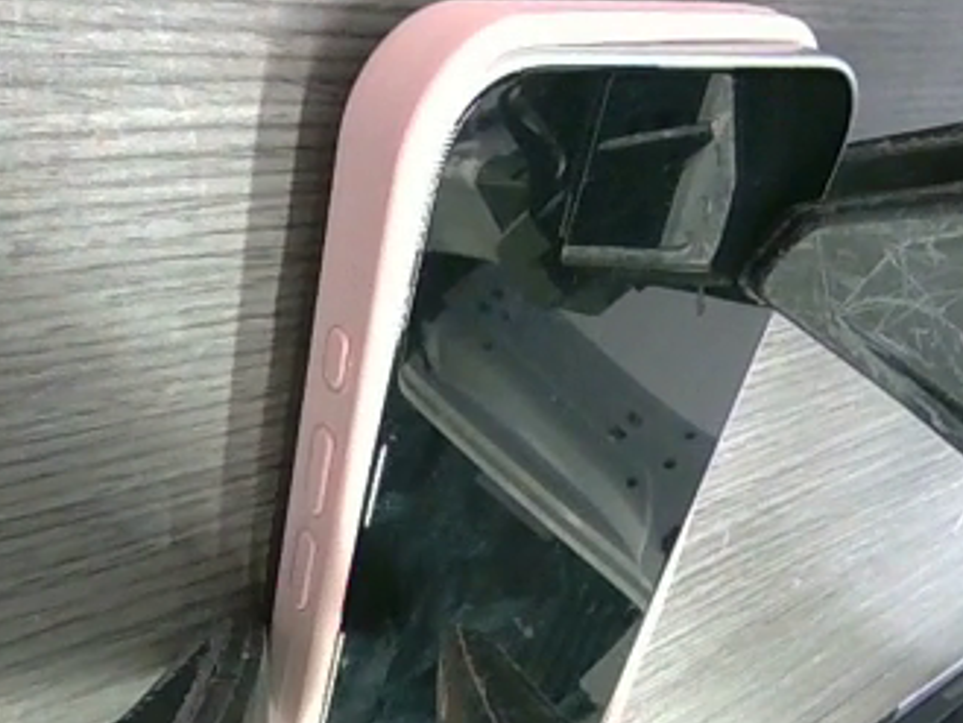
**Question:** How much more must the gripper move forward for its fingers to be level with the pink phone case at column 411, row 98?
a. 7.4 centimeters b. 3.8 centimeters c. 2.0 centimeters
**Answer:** c.

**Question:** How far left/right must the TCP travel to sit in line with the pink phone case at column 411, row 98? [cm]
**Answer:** right by 0.7 centimeters

